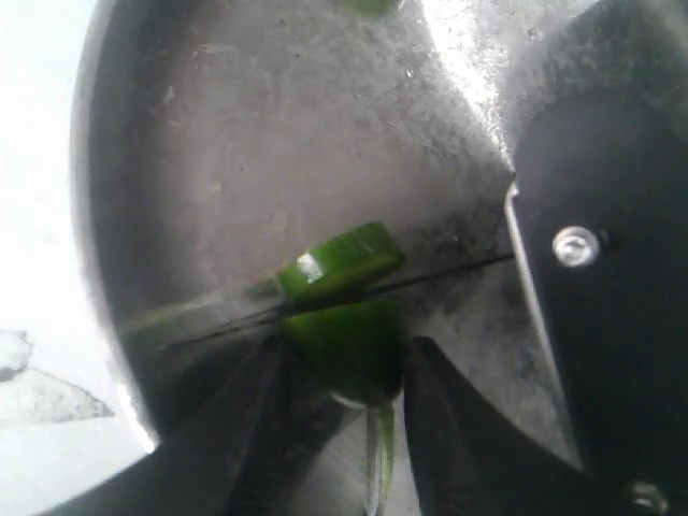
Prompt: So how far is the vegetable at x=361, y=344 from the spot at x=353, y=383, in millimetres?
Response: roughly 9 mm

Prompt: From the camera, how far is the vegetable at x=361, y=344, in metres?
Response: roughly 0.11 m

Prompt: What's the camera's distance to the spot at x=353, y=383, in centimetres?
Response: roughly 11 cm

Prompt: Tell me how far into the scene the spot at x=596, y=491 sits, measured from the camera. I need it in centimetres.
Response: roughly 6 cm

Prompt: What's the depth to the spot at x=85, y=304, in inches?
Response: roughly 5 in

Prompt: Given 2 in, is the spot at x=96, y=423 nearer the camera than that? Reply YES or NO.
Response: NO

